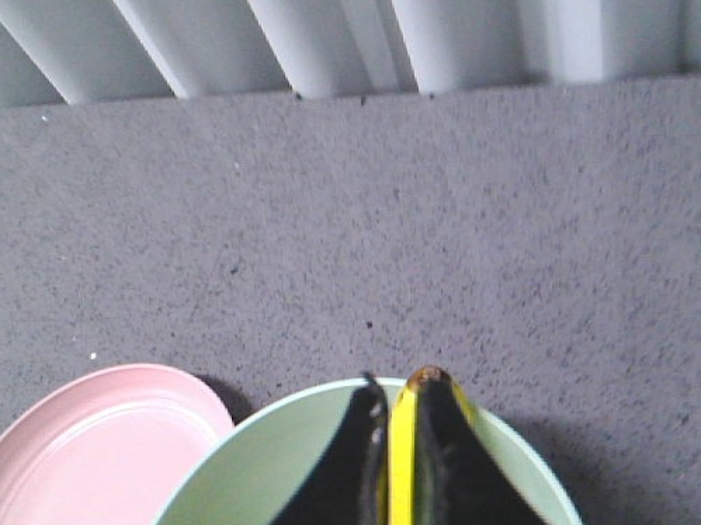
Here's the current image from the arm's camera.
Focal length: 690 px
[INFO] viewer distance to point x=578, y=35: 51.7 centimetres
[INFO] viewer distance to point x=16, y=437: 47.3 centimetres
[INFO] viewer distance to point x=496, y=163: 51.7 centimetres
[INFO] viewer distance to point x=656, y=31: 50.7 centimetres
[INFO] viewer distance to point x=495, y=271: 45.7 centimetres
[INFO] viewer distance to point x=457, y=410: 10.0 centimetres
